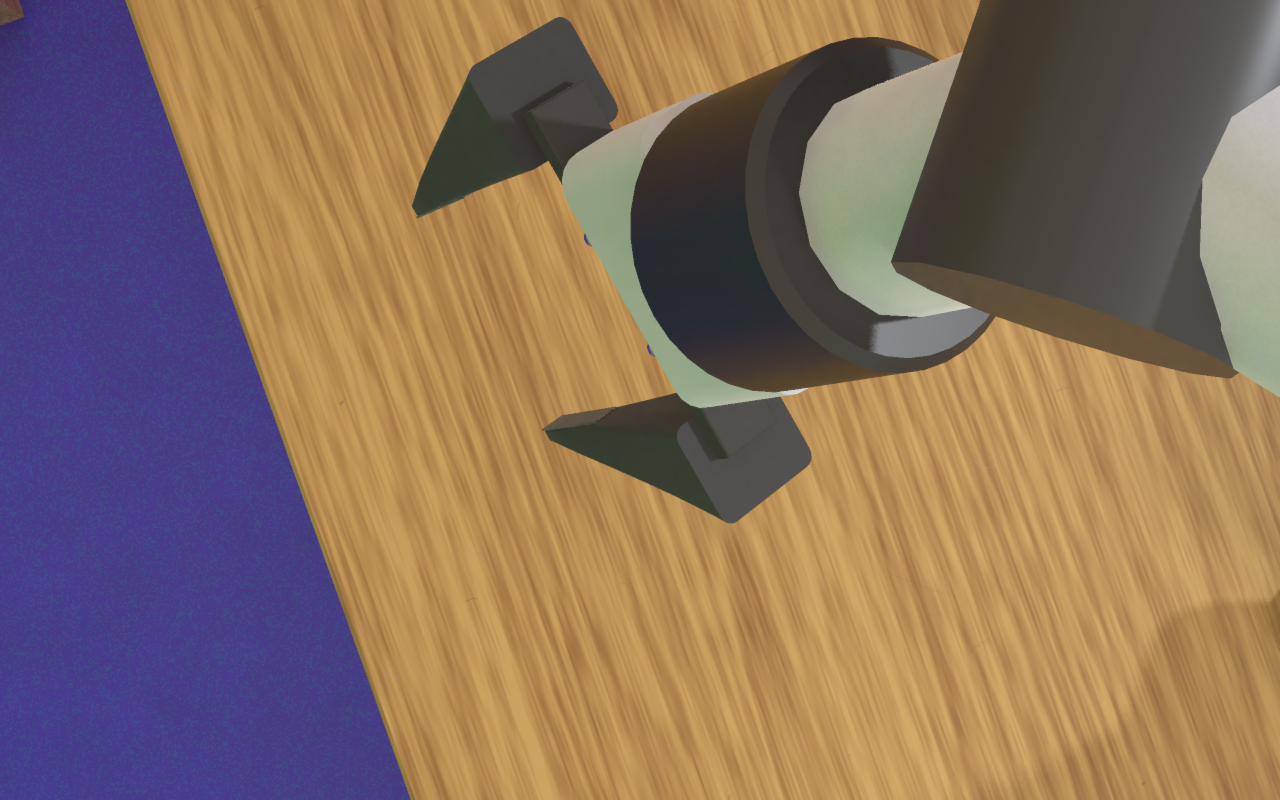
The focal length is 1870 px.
For this image, determine the depth of the spot at pixel (1005,395). Measure in meters.
0.705m.
Which one is closer up, the spot at pixel (717,250) or the spot at pixel (1187,41)?
The spot at pixel (1187,41).
I'd like to know the distance between the spot at pixel (1255,183) and the spot at pixel (1187,41). Measure in meters.
0.026m.
So which is further, the spot at pixel (87,115) or the spot at pixel (659,492)?
The spot at pixel (87,115).
Distance of the spot at pixel (1005,395) relative to the spot at pixel (87,115)? Measure in meters.
0.929m.
How far away from the viewer does the spot at pixel (1255,183) sit? Measure in meters.
0.311m.
